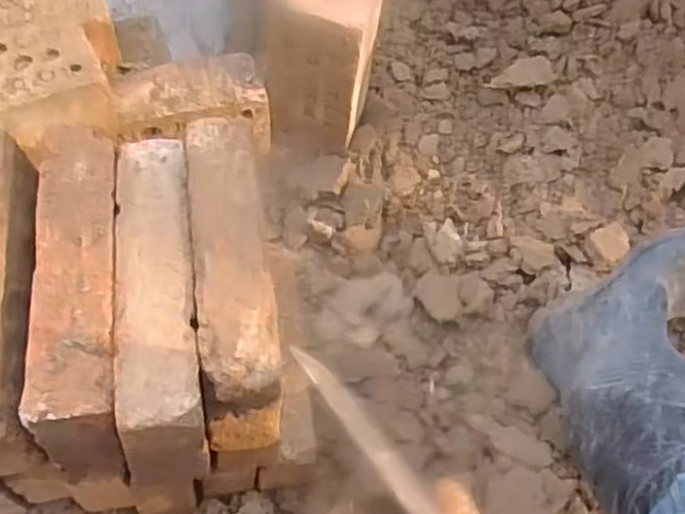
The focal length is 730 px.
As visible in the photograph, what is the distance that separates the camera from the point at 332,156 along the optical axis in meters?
0.978

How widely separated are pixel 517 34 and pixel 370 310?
52.6cm

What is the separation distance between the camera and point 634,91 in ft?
3.434

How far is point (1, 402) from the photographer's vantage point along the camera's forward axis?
0.471 metres

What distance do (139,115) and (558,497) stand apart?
0.628 m

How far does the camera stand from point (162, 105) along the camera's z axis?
89.3 centimetres

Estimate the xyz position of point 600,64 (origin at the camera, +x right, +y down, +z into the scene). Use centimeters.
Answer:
(38.1, -28.5, 107.1)

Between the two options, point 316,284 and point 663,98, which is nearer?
point 316,284

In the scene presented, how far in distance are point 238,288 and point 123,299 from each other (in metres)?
0.076

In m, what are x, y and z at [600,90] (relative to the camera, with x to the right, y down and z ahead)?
(0.373, -0.241, 1.050)

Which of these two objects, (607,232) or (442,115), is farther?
(442,115)

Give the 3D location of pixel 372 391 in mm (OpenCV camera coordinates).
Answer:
(32, 147, 805)

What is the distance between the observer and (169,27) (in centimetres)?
115.2

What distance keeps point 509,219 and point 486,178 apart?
7.3 cm

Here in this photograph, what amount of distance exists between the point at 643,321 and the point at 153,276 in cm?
50.9

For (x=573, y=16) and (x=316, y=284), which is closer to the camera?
(x=316, y=284)

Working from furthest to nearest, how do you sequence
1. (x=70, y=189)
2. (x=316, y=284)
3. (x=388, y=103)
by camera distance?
(x=388, y=103)
(x=316, y=284)
(x=70, y=189)

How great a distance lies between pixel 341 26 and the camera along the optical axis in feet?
2.641

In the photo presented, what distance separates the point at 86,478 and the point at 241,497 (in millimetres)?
156

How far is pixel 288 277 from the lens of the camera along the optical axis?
77.5cm

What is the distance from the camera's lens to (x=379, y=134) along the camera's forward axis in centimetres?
100.5

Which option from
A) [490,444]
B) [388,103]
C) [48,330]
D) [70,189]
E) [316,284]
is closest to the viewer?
[48,330]

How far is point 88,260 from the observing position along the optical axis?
1.656 feet
